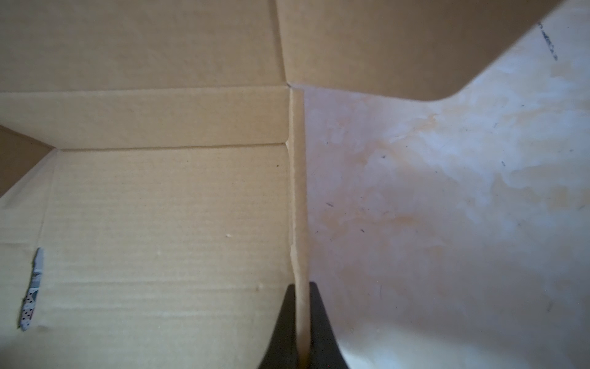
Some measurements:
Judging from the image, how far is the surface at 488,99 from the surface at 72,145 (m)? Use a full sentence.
The Euclidean distance from the surface at 488,99 to the surface at 72,145 measures 0.272 m.

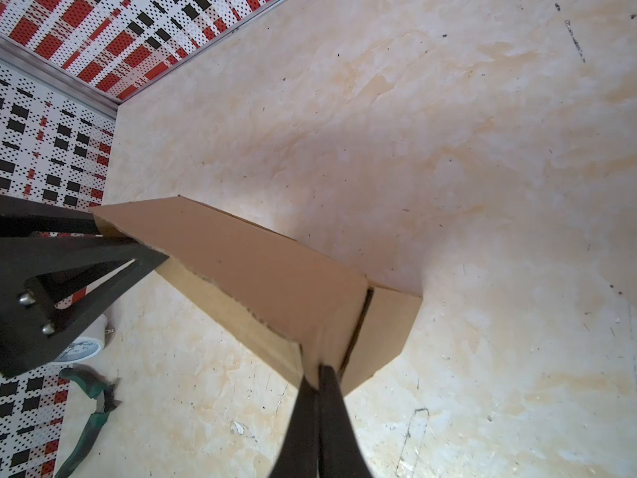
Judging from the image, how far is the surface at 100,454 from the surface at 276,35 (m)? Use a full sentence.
The Euclidean distance from the surface at 100,454 to the surface at 276,35 measures 0.652 m.

